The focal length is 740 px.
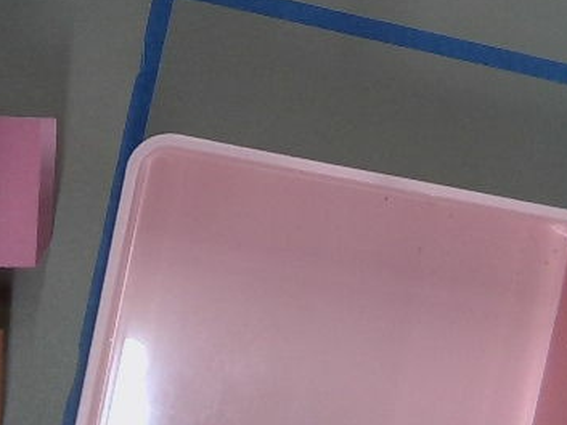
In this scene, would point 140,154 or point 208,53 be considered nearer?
point 140,154

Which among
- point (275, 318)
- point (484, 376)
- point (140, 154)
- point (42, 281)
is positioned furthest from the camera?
point (484, 376)

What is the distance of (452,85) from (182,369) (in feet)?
0.639

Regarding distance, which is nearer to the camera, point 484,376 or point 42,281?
point 42,281

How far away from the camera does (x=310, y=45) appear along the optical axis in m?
0.361

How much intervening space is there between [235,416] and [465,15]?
0.755ft

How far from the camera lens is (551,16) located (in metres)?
0.385

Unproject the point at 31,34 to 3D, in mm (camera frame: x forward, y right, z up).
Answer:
(332, -118, 83)

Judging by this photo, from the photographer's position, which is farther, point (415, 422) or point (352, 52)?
point (415, 422)

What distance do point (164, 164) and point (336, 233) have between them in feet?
0.302

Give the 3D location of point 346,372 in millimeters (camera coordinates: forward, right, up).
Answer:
(387, 31, -80)

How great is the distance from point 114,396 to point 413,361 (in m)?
0.151

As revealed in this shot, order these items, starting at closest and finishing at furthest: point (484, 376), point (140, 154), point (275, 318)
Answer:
point (140, 154)
point (275, 318)
point (484, 376)

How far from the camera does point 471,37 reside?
0.378 meters

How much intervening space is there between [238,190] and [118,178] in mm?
59

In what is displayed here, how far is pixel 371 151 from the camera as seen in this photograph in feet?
1.233

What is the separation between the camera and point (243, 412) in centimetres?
37.9

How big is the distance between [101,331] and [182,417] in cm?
12.6

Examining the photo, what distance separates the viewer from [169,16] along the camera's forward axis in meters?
0.345

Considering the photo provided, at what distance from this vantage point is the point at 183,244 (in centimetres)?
36.0

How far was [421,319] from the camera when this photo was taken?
39.1 cm

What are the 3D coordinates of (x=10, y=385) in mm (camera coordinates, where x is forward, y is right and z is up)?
(355, -131, -84)

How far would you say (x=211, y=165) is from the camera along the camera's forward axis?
35.7cm
